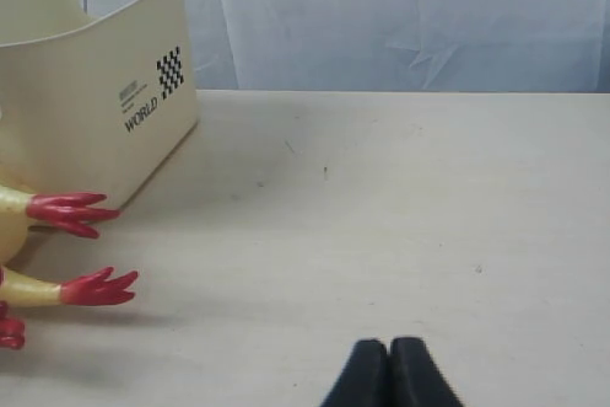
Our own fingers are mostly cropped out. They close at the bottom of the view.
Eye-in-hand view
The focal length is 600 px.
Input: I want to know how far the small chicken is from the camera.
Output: 13.2 inches.
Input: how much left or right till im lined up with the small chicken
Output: 6.9 inches to the left.
